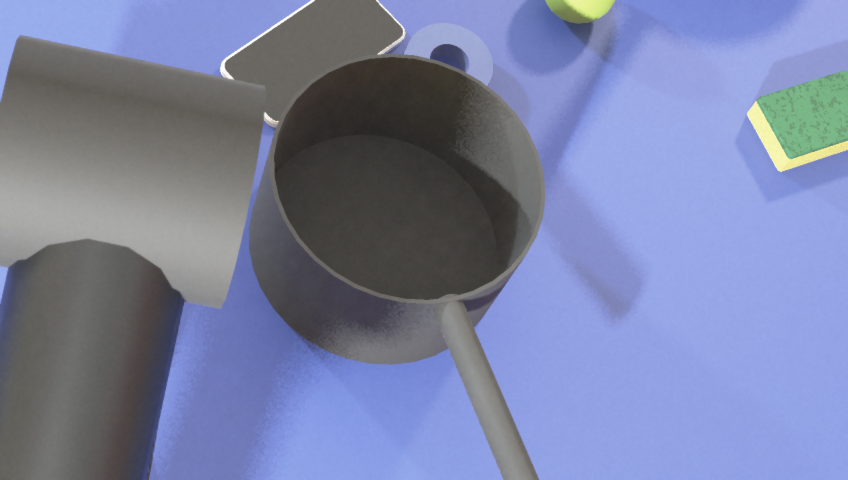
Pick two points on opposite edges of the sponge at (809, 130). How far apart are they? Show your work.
Real size: about 6.2 cm
Edges: (795, 86), (819, 158)
Size in pixels = sqrt((819 - 795)^2 + (158 - 86)^2) = 76 px
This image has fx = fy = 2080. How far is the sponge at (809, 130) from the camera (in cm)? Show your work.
Depth = focal length * real size / size in pixels = 2080 * 6.2 / 76 = 169.7 cm
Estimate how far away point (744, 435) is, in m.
1.568
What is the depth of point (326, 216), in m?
1.564
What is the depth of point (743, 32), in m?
1.737
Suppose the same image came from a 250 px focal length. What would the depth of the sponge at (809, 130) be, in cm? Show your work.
Depth = focal length * real size / size in pixels = 250 * 6.2 / 76 = 20.4 cm
